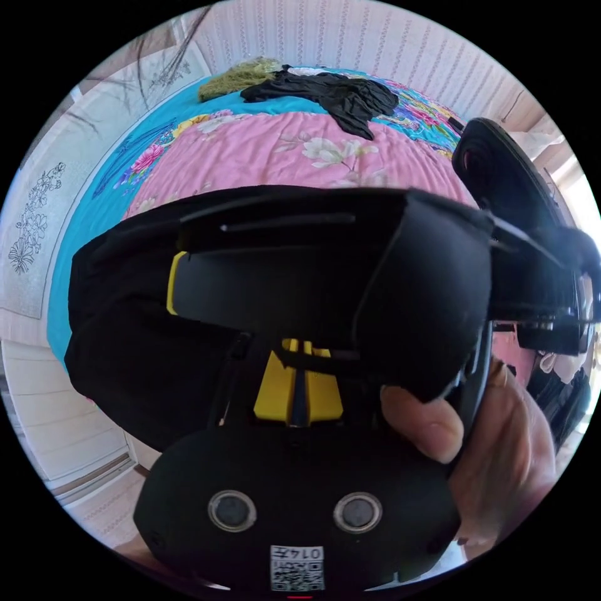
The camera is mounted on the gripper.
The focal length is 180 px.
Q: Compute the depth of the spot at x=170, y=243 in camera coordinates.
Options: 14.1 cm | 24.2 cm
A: 24.2 cm
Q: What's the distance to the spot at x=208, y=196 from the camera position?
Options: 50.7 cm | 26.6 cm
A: 26.6 cm
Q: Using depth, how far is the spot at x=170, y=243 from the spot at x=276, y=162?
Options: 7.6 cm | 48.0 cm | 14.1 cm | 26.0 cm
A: 26.0 cm
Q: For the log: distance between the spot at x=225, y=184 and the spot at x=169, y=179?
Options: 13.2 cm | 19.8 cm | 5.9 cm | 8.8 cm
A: 19.8 cm
